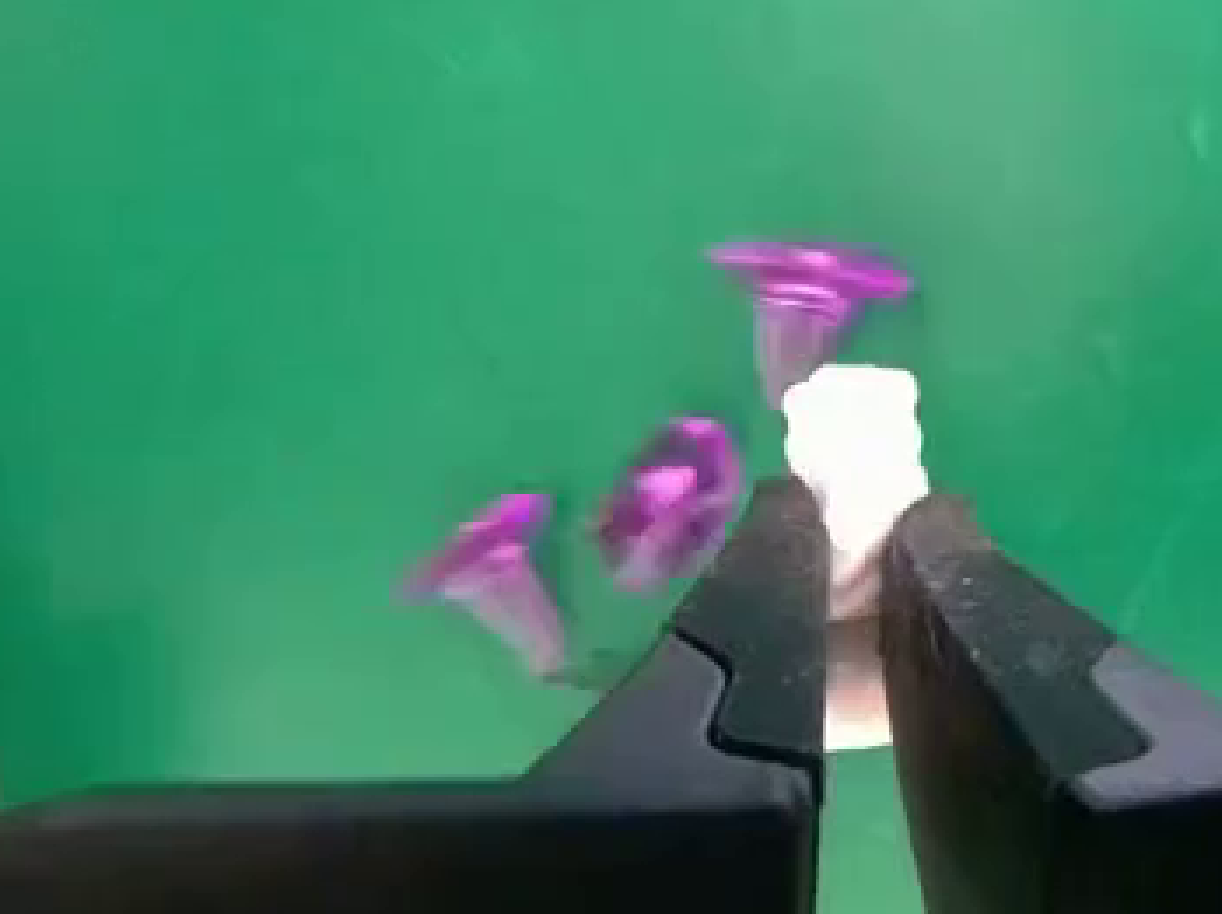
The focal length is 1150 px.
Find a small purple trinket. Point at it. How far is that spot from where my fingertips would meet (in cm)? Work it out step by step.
Where the fingertips would meet: pixel (885, 560), depth ≈ 10.9 cm
Small purple trinket: pixel (817, 281), depth ≈ 13.9 cm
Forward = object depth - fingertip depth = 13.9 - 10.9 = 3.0 cm
Right of the fingertips ≈ -0.5 cm
Down from the fingertips ≈ -2.9 cm
Straight-line distance = √(forward² + right² + down²) = √(3.0² + (-0.5)² + (-2.9)²) = 4.2 cm
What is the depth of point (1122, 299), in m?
0.128
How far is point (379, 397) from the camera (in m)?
0.161
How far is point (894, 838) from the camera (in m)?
0.135
